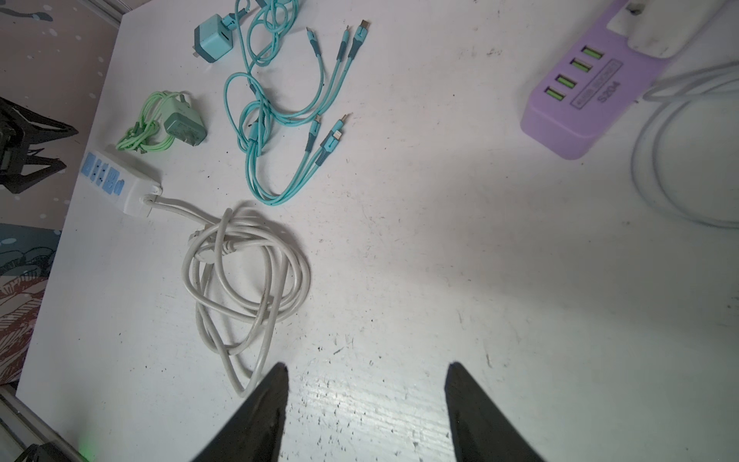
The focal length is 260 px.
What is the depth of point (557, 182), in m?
0.186
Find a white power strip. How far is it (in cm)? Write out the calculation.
Location: (124, 185)
Edge pixels: (108, 199), (129, 165)
Size in the image = sqrt((129 - 108)^2 + (199 - 165)^2) = 40 px
True size: about 5.7 cm
Distance from the camera = focal length * true size / size in the image = 260 * 5.7 / 40 = 37.0 cm
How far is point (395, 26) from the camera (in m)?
0.266
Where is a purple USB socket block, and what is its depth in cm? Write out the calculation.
Location: (565, 124)
Edge pixels: (565, 55), (625, 110)
Size in the image = sqrt((625 - 565)^2 + (110 - 55)^2) = 81 px
True size: about 5.0 cm
Distance from the camera = focal length * true size / size in the image = 260 * 5.0 / 81 = 16.0 cm
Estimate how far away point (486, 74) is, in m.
0.220
